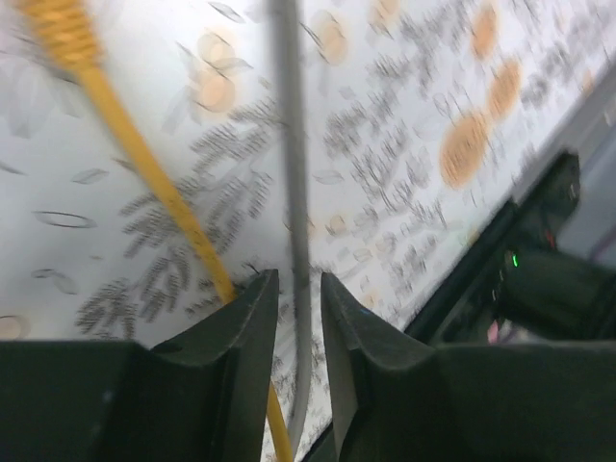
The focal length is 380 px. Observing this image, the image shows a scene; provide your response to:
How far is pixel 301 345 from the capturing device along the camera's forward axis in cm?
17.5

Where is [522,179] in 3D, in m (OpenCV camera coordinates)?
(0.151, -0.037, 0.254)

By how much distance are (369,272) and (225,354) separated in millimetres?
127

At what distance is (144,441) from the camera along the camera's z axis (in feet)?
0.13

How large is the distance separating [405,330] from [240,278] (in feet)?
0.44

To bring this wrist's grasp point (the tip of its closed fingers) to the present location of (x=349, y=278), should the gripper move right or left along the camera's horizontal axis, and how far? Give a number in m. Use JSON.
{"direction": "right", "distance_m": 0.025}

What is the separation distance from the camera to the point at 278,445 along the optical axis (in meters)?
0.19

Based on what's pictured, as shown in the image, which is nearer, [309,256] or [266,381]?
[266,381]

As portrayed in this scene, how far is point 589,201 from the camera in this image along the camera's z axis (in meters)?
0.35

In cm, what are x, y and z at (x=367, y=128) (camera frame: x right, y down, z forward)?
(2.7, -4.4, 15.5)

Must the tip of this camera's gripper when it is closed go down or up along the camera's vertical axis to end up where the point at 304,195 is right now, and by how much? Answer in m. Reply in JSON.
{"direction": "up", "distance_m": 0.033}

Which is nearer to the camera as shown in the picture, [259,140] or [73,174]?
[73,174]

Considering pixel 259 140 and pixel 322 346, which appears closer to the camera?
pixel 259 140

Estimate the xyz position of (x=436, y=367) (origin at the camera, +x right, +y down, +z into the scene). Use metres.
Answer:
(0.013, 0.013, 0.036)

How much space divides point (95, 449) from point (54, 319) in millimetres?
96

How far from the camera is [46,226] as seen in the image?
10.0 cm

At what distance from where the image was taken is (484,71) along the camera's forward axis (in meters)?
0.19

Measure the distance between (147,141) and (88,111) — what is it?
0.02 m

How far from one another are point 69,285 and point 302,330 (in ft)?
0.32

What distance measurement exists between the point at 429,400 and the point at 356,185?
0.429 feet

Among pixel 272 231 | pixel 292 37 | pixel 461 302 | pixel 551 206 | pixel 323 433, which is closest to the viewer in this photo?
pixel 292 37

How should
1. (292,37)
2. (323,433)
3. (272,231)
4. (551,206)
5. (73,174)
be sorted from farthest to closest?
(551,206), (323,433), (272,231), (292,37), (73,174)

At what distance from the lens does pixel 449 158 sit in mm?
196

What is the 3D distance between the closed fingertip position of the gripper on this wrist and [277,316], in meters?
0.02

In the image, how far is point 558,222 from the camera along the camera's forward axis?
30.2 cm

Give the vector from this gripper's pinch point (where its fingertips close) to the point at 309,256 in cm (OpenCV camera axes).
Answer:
(0.5, -0.9, 1.0)

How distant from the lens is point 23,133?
90 millimetres
